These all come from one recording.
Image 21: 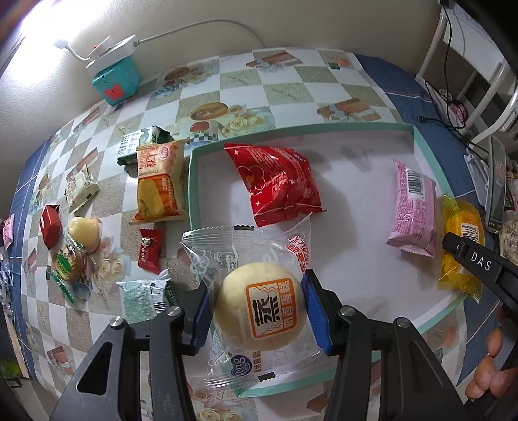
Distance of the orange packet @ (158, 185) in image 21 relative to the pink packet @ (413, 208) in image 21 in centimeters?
approx. 24.0 centimeters
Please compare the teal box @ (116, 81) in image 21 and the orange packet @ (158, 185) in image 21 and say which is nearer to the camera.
the orange packet
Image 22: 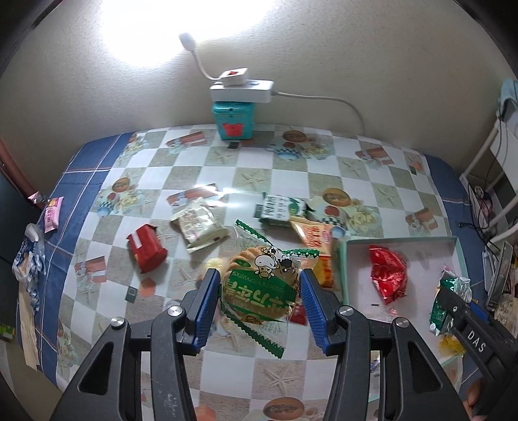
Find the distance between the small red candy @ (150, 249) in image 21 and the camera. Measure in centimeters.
approx. 17.1 centimeters
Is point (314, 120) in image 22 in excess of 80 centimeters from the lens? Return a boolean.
false
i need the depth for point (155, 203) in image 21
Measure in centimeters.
approx. 16.6 centimeters
